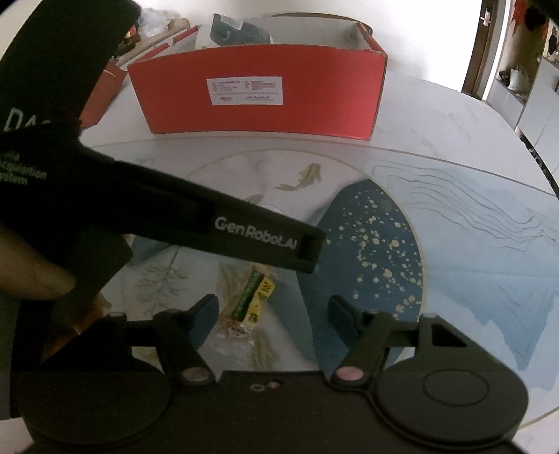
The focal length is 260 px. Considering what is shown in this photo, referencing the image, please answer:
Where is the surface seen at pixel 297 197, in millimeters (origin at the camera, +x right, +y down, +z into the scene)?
(21, -37, 229)

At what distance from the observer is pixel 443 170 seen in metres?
0.243

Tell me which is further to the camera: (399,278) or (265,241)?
(399,278)

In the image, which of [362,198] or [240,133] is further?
[240,133]

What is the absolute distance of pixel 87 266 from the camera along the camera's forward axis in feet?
0.236

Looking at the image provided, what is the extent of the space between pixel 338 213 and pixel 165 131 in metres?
0.249

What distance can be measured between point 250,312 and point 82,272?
0.109m

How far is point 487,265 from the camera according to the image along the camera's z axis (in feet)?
0.580

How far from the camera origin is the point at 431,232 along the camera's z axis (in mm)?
200

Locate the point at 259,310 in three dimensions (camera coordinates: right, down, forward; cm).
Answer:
(-0.9, 4.7, 16.5)

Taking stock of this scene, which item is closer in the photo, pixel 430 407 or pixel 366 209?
pixel 430 407

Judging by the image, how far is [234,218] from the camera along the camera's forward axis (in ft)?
0.304

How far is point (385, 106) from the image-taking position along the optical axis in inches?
12.53

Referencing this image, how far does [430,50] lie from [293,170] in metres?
1.134

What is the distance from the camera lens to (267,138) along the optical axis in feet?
0.919

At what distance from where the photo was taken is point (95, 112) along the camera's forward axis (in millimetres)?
375

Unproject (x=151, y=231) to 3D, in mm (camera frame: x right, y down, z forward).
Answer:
(-38, -2, 74)

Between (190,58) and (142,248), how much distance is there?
0.194 meters

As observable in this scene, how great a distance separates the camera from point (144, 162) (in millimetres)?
276

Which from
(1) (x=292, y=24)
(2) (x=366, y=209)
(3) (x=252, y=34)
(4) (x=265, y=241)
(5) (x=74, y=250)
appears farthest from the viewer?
(1) (x=292, y=24)

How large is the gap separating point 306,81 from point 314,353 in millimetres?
237

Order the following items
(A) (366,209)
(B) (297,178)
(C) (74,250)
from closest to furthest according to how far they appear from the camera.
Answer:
(C) (74,250) → (A) (366,209) → (B) (297,178)

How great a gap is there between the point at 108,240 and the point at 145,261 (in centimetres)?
14.0
